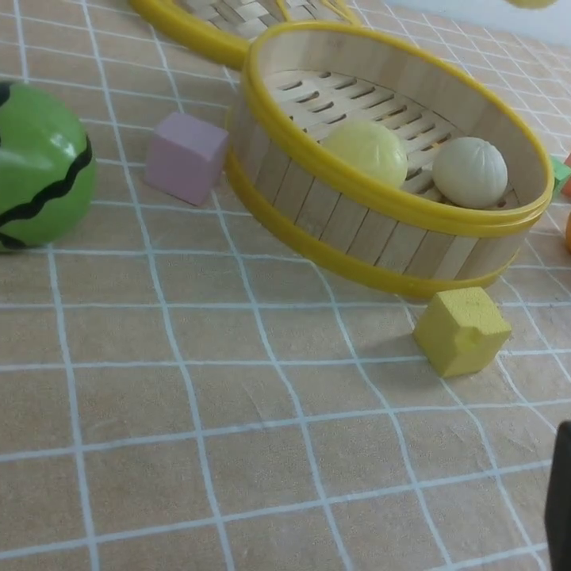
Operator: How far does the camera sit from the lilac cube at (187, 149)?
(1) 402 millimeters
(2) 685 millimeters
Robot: (1)
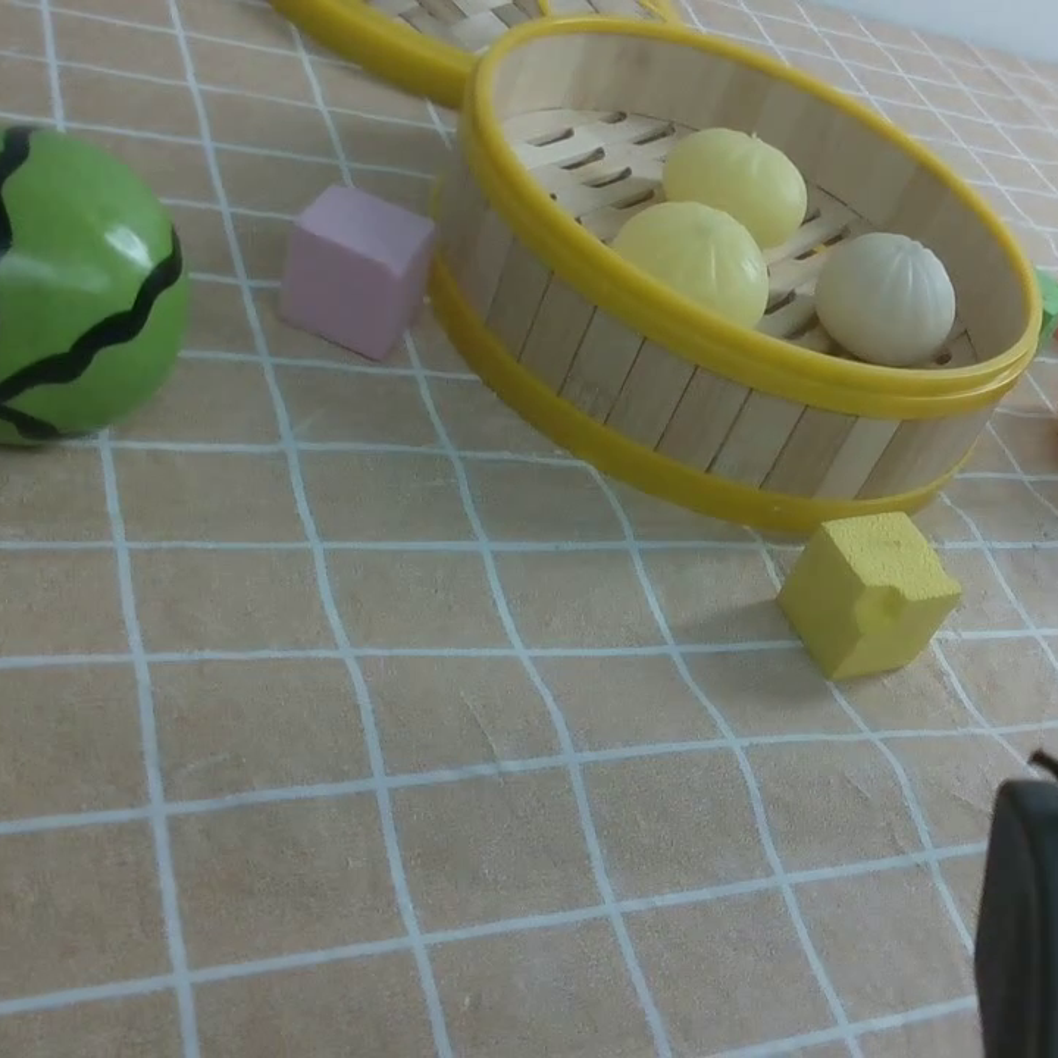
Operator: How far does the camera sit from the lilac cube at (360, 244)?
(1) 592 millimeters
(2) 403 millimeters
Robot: (2)
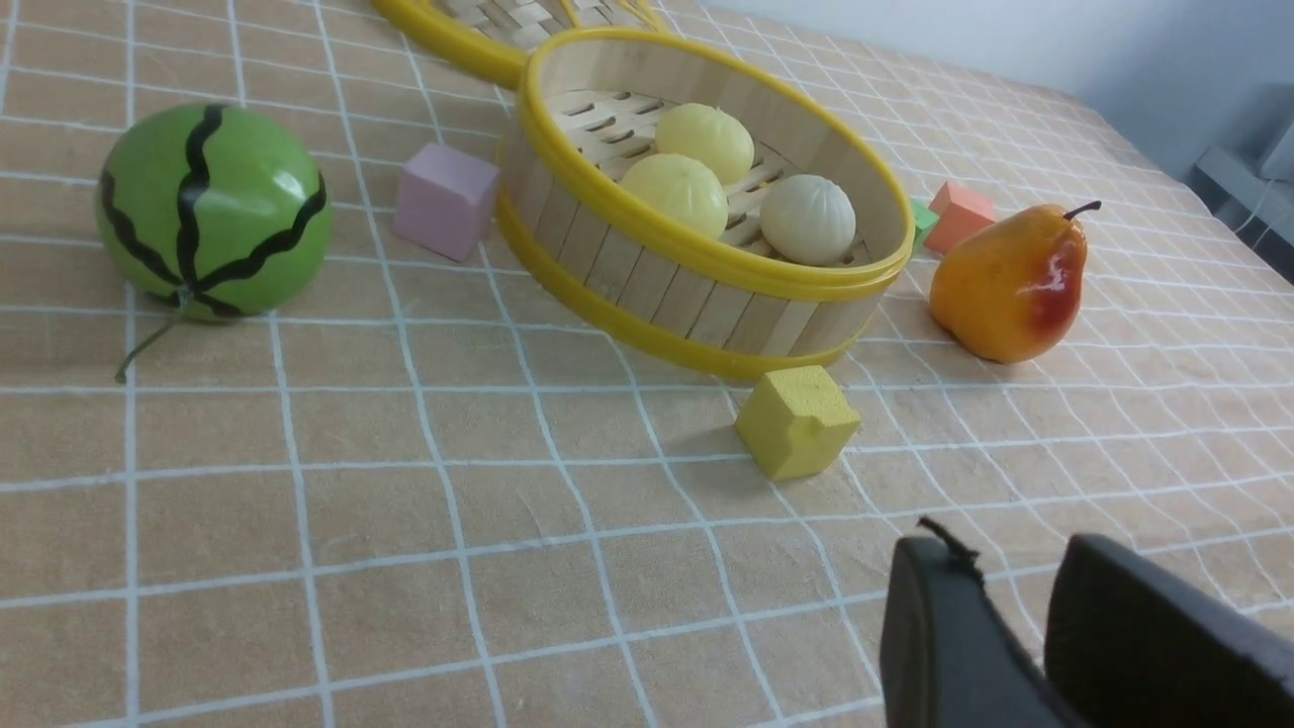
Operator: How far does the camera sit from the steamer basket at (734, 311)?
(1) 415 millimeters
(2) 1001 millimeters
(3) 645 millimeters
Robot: (1)
